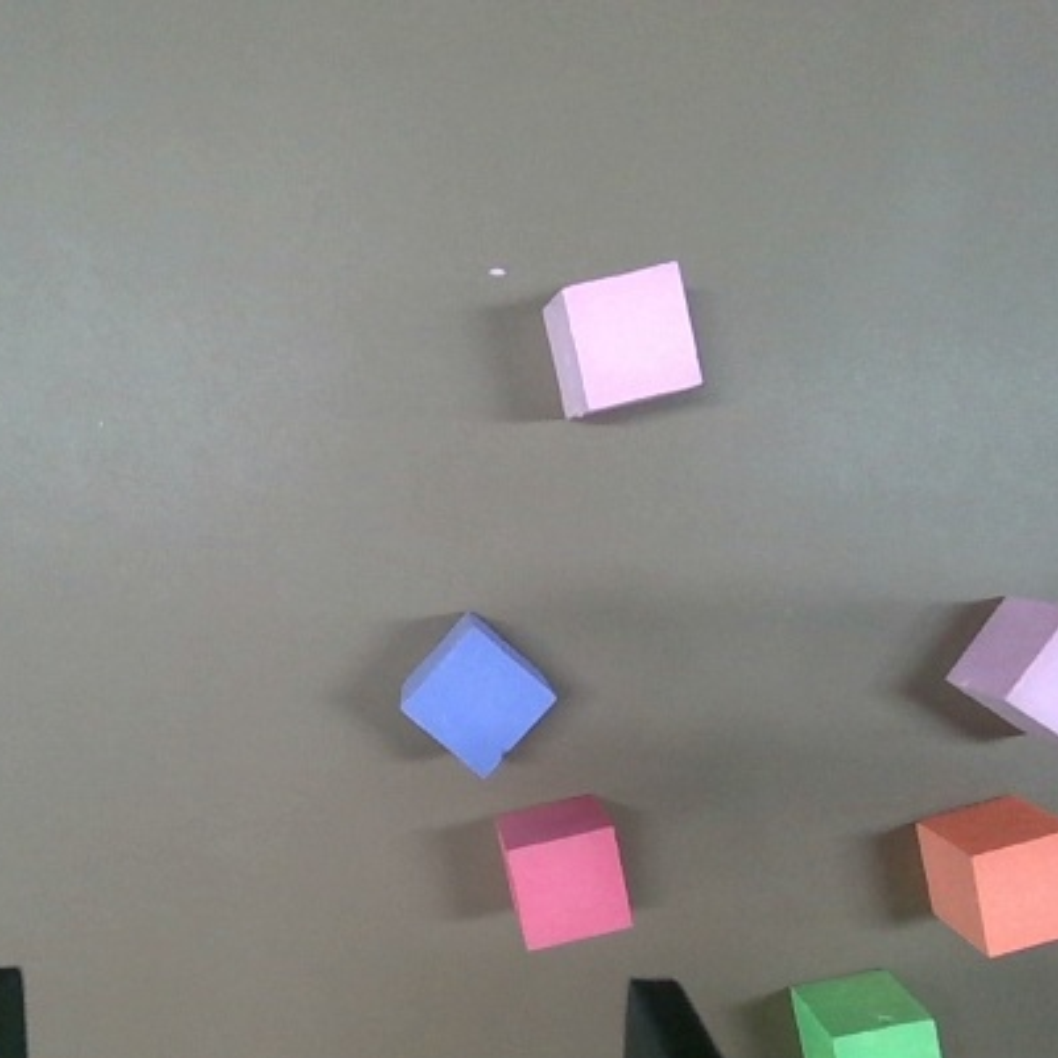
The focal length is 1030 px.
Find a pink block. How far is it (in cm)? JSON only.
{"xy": [560, 845], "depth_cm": 54.9}
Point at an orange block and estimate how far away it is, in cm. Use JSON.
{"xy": [1001, 858], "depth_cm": 55.5}
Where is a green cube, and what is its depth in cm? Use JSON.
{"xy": [866, 1030], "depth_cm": 57.1}
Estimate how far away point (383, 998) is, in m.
0.626
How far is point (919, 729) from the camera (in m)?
0.605
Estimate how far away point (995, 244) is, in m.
0.562
